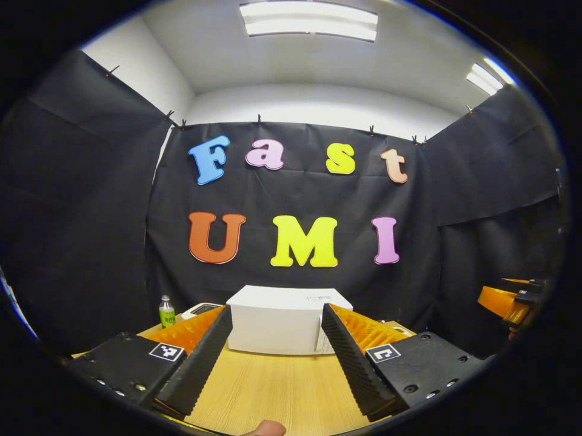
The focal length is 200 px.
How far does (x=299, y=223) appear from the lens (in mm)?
984

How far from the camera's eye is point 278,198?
101.6 centimetres

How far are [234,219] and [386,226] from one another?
2.657 feet

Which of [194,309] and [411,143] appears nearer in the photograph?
[194,309]

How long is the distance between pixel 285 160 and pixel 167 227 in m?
0.778

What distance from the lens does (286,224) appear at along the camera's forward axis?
38.53 inches

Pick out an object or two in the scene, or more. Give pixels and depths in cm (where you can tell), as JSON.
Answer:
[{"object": "green bottle", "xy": [167, 312], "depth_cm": 50.1}, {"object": "white toaster", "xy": [202, 309]}, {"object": "wooden table", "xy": [273, 393]}, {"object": "white microwave", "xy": [285, 321], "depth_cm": 50.7}]

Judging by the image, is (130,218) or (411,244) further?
(411,244)

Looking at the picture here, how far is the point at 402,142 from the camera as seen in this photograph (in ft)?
3.772

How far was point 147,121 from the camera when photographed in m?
0.794

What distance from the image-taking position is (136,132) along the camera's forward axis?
737mm

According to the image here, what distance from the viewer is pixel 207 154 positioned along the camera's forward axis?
103.0 cm

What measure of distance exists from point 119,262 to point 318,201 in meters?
1.101

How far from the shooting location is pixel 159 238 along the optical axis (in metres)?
0.837

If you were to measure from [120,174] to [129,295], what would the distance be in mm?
707

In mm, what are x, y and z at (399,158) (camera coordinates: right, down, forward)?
(729, -455, 1100)

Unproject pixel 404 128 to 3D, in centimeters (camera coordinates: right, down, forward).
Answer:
(100.4, -89.3, 132.5)

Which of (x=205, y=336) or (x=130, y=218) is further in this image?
(x=130, y=218)
